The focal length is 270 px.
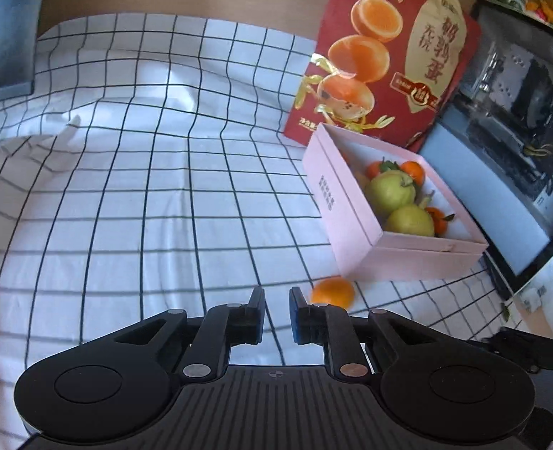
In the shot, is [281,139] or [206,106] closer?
[206,106]

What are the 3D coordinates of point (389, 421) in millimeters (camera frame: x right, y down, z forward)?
(25, 42, 42)

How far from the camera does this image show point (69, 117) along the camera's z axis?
0.825 ft

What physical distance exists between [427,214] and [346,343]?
0.740ft

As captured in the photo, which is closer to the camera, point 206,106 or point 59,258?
point 59,258

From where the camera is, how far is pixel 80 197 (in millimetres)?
214

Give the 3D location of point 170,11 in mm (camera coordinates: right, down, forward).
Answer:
(-152, -310, 271)

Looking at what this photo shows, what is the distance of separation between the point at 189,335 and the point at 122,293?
4.86 inches

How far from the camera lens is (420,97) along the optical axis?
34.3cm

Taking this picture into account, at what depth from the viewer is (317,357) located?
181 millimetres

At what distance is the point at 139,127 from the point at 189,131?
0.07 meters

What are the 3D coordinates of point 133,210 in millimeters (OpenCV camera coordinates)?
(-135, -14, 226)

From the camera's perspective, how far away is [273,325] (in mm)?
191

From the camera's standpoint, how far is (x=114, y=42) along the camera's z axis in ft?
0.88

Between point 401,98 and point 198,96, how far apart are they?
0.30 meters

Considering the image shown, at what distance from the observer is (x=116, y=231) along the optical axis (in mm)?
204

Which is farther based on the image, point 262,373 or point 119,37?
point 119,37

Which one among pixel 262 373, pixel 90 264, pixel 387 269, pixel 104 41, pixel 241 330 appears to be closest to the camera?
pixel 262 373

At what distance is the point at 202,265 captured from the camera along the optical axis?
8.27 inches

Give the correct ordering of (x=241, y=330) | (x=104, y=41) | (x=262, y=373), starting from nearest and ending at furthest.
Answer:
(x=262, y=373) < (x=241, y=330) < (x=104, y=41)

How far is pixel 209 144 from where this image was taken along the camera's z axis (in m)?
0.34

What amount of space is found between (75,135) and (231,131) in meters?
0.22

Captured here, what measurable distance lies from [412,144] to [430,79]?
0.429ft
